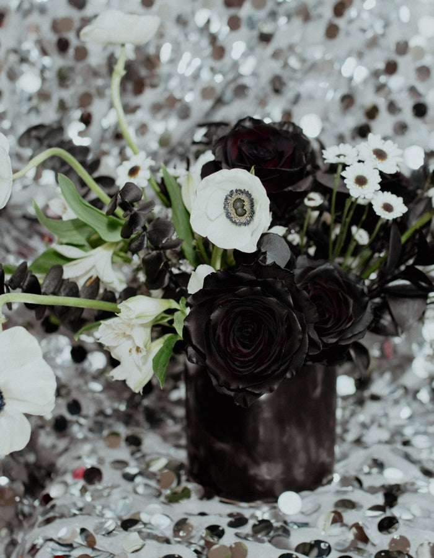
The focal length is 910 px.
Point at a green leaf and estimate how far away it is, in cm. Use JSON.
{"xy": [180, 217], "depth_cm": 72.0}
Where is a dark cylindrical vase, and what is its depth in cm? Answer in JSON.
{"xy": [262, 436], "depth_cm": 74.7}
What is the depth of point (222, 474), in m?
0.77
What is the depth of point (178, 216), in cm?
71.9
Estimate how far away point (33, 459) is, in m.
0.89
